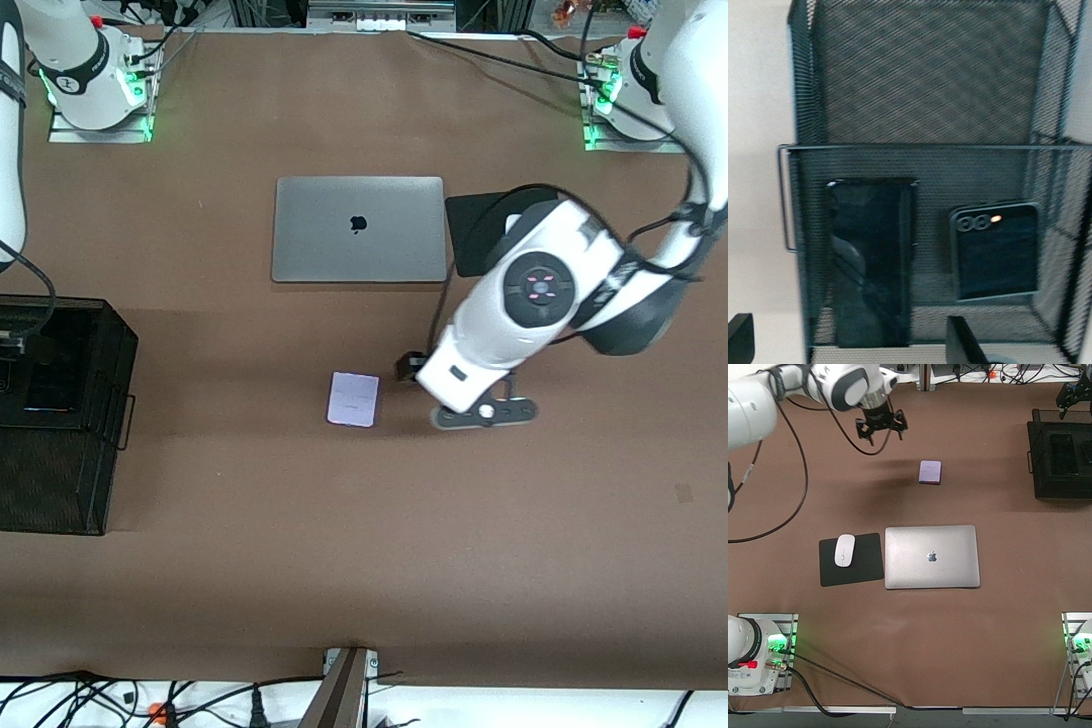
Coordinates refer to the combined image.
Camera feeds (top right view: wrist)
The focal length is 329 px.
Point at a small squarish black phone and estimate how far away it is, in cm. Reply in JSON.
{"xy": [997, 251], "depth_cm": 26.7}
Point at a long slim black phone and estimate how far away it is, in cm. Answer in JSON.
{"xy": [870, 262], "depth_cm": 27.5}
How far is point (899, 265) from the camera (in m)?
0.275
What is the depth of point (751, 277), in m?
0.428
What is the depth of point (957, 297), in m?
0.278
